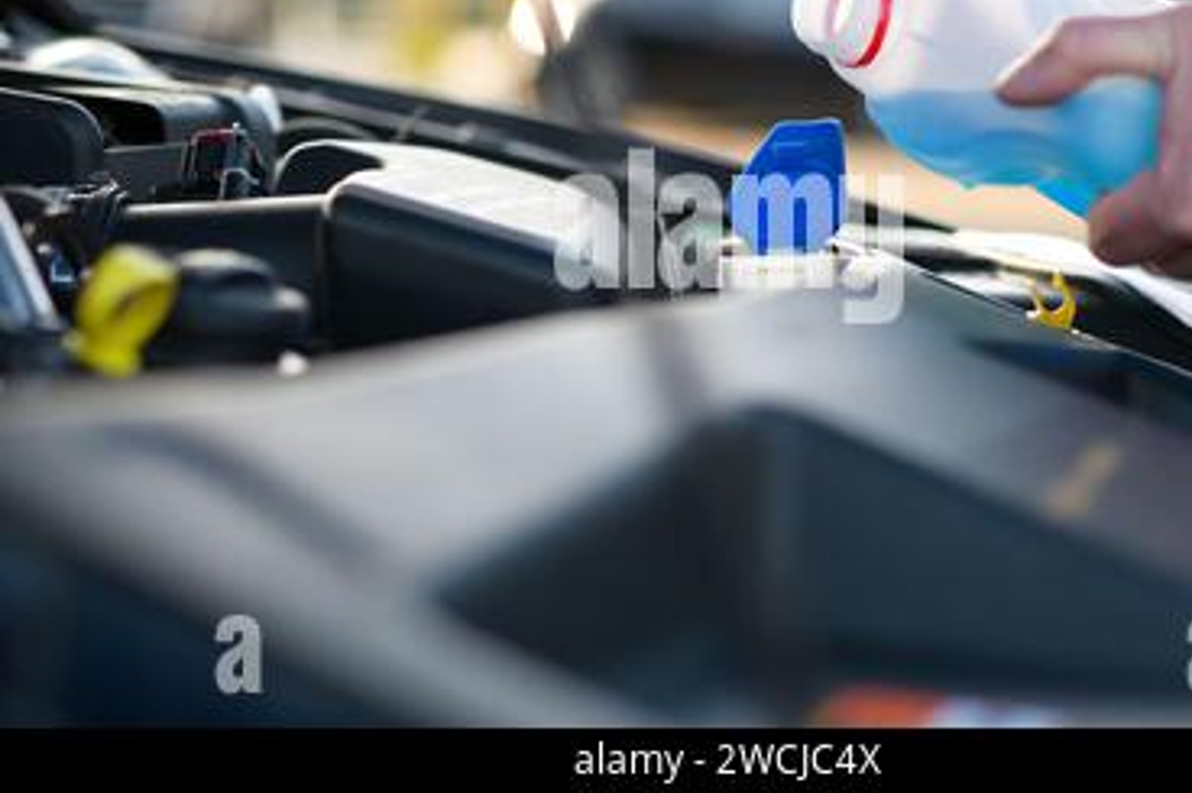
Tell me how far into the scene the surface at (804, 186) sits, measured from the camera. Answer in cm. Spell it out.

one hundred thirty-four centimetres

Tell me how far into the scene the blue washer fluid cap at (791, 189) sits, measured from the camera. Answer in cm. Spell it out.

one hundred thirty-four centimetres

Tell me how far into the scene the white plastic bottle at (966, 50) sits, measured from the camera. Answer in cm. Spell it out.

one hundred thirty-eight centimetres

Tell me how far into the scene the surface at (759, 182) sits, measured from the camera. Answer in cm. Spell it out.

one hundred thirty-four centimetres

Tell me how far into the scene the surface at (351, 470) sits, measured from the camera. Answer in cm. Spell it out.

one hundred one centimetres

Tell me how far into the scene the surface at (779, 467) sits, measured from the camera. Answer in cm. Spell it out.

one hundred five centimetres

